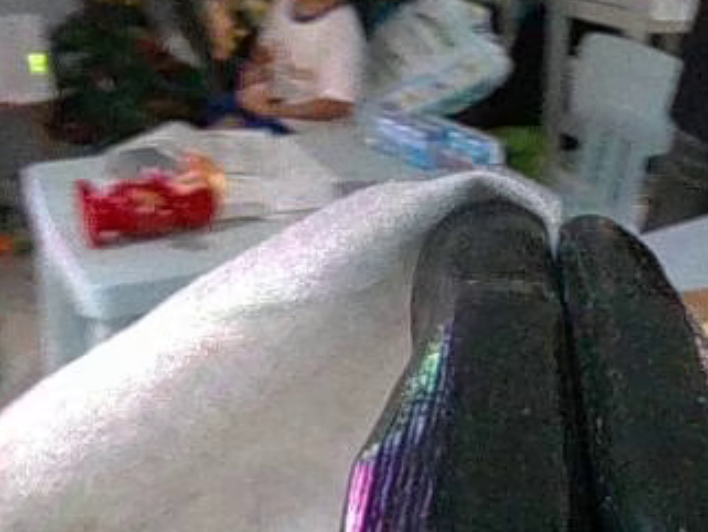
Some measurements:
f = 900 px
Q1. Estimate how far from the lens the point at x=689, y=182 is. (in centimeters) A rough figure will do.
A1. It's about 115 centimetres away.

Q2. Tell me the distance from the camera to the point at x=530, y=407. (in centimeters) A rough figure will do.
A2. Close to 6 centimetres.

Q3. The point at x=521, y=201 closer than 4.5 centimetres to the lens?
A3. no

